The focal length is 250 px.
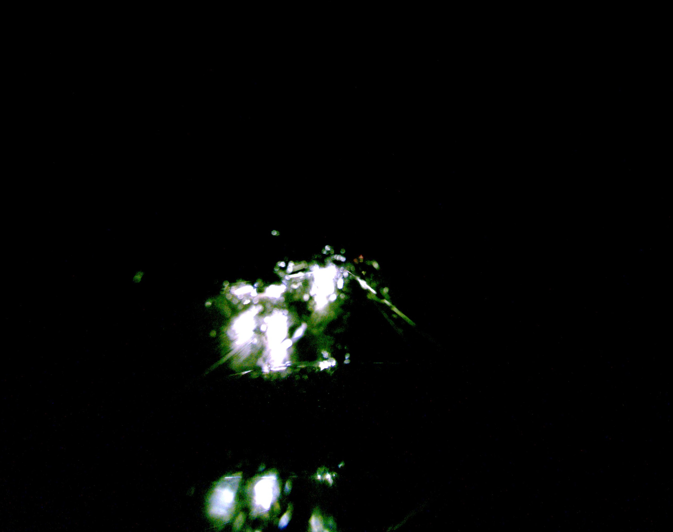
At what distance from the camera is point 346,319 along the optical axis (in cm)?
708

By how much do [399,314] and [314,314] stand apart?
2643mm

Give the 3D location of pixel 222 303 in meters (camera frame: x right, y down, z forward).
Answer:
(-5.28, 1.71, 11.21)

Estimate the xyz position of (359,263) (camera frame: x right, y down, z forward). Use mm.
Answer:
(3217, -229, 44741)

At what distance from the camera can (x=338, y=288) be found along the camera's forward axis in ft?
56.6

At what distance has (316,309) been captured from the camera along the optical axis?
8.87 meters

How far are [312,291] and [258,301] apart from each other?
519cm

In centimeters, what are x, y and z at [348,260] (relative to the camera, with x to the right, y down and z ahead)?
(120, -61, 4482)

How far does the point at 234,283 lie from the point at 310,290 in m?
4.57

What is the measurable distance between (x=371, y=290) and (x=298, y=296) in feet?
16.1

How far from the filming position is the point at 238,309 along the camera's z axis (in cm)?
931

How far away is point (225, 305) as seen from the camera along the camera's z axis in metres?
10.6

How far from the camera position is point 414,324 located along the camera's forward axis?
245 inches

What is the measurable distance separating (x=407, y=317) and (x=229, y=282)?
10.5 m

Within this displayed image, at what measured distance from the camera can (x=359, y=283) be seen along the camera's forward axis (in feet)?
69.5

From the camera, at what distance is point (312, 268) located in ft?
170

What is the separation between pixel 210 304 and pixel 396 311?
788 centimetres

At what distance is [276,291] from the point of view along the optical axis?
10886 millimetres
